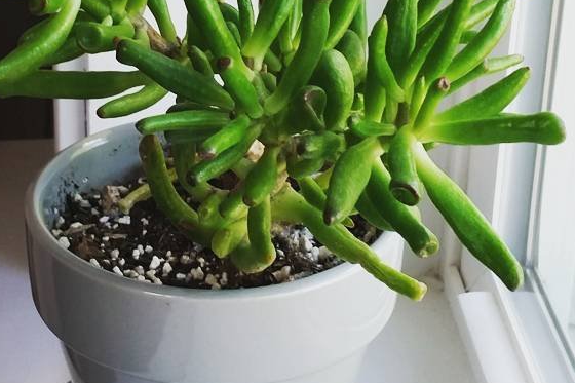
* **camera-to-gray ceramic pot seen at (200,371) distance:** 63.5 cm
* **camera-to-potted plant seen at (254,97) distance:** 59.8 cm
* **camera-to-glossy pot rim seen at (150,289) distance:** 63.0 cm
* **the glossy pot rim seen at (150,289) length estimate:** 12.0 cm
